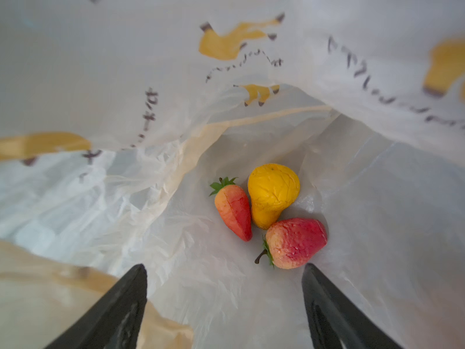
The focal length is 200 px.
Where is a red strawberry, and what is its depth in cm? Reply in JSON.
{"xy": [231, 199], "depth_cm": 26.6}
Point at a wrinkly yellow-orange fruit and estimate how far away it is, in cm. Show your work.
Location: (273, 183)
Edge pixels: (251, 210), (289, 168)
Span in pixels = √((289 - 251)² + (210 - 168)²) = 57 px
Physical span ≈ 7.2 cm
Distance = focal length × physical span / span in pixels = 200 × 7.2 / 57 = 25.3 cm
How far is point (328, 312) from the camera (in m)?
0.07
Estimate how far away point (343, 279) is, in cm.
22.7
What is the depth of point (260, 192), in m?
0.24
